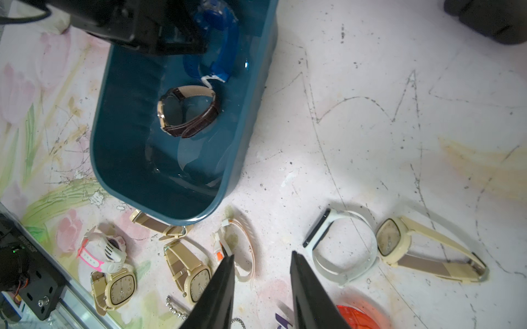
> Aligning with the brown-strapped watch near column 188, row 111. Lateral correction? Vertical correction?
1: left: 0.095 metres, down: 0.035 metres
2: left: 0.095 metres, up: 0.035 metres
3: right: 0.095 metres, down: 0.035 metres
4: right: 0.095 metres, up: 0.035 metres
2: left: 0.095 metres, up: 0.035 metres
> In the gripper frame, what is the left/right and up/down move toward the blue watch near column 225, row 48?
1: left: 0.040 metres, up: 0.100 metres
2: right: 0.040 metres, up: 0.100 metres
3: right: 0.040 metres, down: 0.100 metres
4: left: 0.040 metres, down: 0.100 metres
1: left: 0.040 metres, up: 0.100 metres
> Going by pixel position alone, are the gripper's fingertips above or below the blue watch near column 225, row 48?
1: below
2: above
1: below
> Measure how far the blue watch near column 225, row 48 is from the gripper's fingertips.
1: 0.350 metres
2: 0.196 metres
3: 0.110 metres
2: 0.196 metres
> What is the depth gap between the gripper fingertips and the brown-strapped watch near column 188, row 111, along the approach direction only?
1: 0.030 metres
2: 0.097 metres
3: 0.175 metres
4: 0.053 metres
3: 0.175 metres
